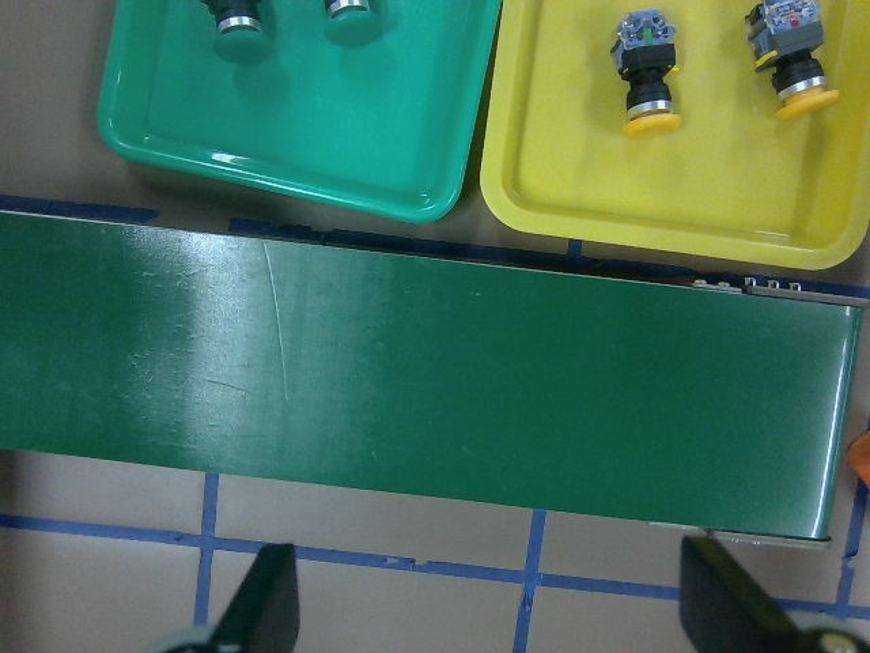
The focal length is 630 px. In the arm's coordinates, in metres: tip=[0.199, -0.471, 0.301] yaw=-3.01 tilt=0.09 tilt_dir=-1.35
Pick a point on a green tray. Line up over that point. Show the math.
Green tray: pixel (363, 128)
Where the gripper would land: (461, 412)
Offset right in the image ≈ -0.064 m
Offset up in the image ≈ 0.192 m
Image right, in the arm's axes = (cos(yaw), sin(yaw)) = (cos(-3.01), sin(-3.01)) = (-0.991, -0.131)
Image up, in the arm's axes = (-sin(yaw), cos(yaw)) = (0.131, -0.991)
Move = offset right × image right + offset up × image up = -0.064 × (-0.991, -0.131) + 0.192 × (0.131, -0.991) = (0.089, -0.182) m
Goal = tip + move = (0.199, -0.471) + (0.089, -0.182) = (0.288, -0.653) m
Length of the move = √(0.089² + (-0.182)²) = 0.203 m
Lined up before the move (within 0.02 m)? 0.203 ≥ 0.02, so no
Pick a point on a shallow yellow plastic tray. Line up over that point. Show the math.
Shallow yellow plastic tray: pixel (744, 184)
Where the gripper would land: (461, 412)
Offset right in the image ≈ 0.202 m
Offset up in the image ≈ 0.149 m
Image right, in the arm's axes = (cos(yaw), sin(yaw)) = (cos(-3.01), sin(-3.01)) = (-0.991, -0.131)
Image up, in the arm's axes = (-sin(yaw), cos(yaw)) = (0.131, -0.991)
Move = offset right × image right + offset up × image up = 0.202 × (-0.991, -0.131) + 0.149 × (0.131, -0.991) = (-0.181, -0.174) m
Goal = tip + move = (0.199, -0.471) + (-0.181, -0.174) = (0.018, -0.645) m
Length of the move = √((-0.181)² + (-0.174)²) = 0.251 m
Lined up before the move (within 0.02 m)? 0.251 ≥ 0.02, so no
